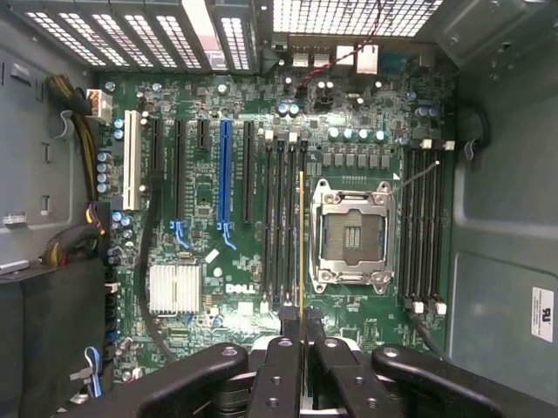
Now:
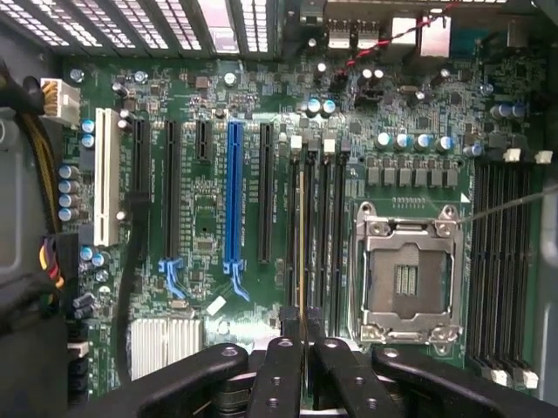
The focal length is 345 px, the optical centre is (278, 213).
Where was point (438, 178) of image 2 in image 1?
[375, 161]
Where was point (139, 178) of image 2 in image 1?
[155, 161]
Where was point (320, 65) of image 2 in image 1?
[287, 79]
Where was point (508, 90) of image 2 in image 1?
[428, 96]
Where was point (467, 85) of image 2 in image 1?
[398, 93]
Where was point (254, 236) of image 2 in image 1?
[239, 204]
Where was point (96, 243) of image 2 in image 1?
[124, 208]
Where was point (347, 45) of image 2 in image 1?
[306, 64]
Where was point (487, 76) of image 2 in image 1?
[412, 86]
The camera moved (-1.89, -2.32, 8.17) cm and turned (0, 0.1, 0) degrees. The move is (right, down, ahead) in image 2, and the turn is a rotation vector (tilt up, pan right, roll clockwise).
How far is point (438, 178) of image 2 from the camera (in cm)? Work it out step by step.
Same point in image 1: (375, 161)
Lens distortion: small
With the camera's turn undone = (375, 161) rotated by (0, -0.1, 0) degrees = (374, 161)
Parallax in x = 374 - 438 = -64 px
Pixels from centre = 374 - 278 = 96 px
Depth = (focal length × move right - pixels from centre × move ahead) / parallax = (345 × (-1.89) - 96 × 8.17) / (-64) = (-652.05 - 784.32) / (-64) = -1436.37 / (-64) = 22.4 cm
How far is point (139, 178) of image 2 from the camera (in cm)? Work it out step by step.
Same point in image 1: (155, 161)
Lens distortion: small
With the camera's turn undone = (155, 161) rotated by (0, -0.1, 0) degrees = (154, 161)
Parallax in y = 161 - 178 = -17 px
Pixels from centre = 161 - 213 = -52 px
Depth = (focal length × move down - pixels from centre × move ahead) / parallax = (345 × (-2.32) - (-52) × 8.17) / (-17) = (-800.4 - (-424.84)) / (-17) = -375.56 / (-17) = 22.1 cm
